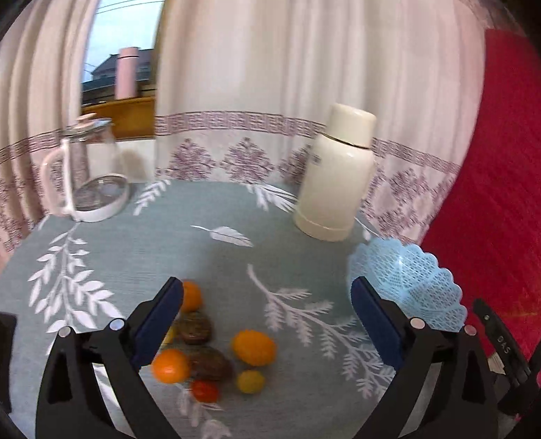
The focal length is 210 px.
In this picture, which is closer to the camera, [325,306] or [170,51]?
[325,306]

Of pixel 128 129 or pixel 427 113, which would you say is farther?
pixel 427 113

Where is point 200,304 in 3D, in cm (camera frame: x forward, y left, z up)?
(23.1, 8.3, -10.1)

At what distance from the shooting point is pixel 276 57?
1.335 ft

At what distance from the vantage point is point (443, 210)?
2.779ft

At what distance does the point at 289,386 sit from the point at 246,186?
42.9 centimetres

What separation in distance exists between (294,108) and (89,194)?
537 mm

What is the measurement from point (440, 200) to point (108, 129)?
1294mm

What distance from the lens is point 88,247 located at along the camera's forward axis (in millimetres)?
266

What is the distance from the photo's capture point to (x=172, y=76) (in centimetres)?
37.1

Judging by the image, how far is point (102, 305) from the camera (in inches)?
7.70

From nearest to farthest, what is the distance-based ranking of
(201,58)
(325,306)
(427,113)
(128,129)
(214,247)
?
(325,306)
(214,247)
(201,58)
(128,129)
(427,113)

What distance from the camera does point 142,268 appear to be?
0.27m

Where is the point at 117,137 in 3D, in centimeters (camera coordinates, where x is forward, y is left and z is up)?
(46.9, 43.8, 23.8)

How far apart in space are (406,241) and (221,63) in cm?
102.0

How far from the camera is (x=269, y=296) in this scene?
0.27m

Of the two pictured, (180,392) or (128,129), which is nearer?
(180,392)

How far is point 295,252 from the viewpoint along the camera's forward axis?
0.35 metres

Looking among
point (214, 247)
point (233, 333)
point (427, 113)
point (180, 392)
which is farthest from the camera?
point (427, 113)

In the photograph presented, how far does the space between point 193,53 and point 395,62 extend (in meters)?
0.54

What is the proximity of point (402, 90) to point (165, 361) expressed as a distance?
2.805ft

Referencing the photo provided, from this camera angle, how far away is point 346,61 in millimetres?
446

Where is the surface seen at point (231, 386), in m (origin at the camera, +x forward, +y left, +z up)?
(0.162, 0.037, -0.166)
